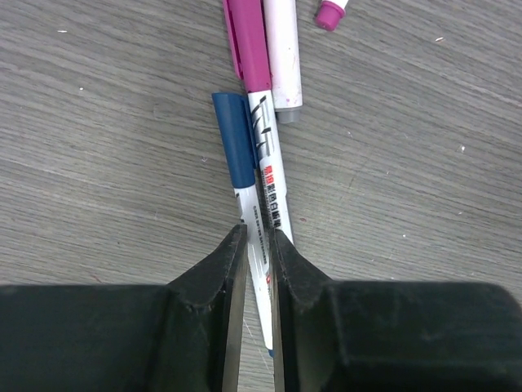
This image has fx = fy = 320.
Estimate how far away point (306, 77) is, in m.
0.141
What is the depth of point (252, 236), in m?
0.153
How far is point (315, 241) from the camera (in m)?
0.166
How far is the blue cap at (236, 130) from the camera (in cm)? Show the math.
True size: about 4.0 cm
Edges: (228, 93), (249, 185)
Apparent size = sqrt((249 - 228)^2 + (185 - 93)^2) = 94 px
Distance = focal length * true size / apparent size = 320 * 4.0 / 94 = 13.6 cm
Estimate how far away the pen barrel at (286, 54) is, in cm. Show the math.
True size: about 1.3 cm
Edges: (268, 56), (299, 53)
Apparent size = sqrt((299 - 268)^2 + (56 - 53)^2) = 31 px
Distance = focal length * true size / apparent size = 320 * 1.3 / 31 = 13.4 cm
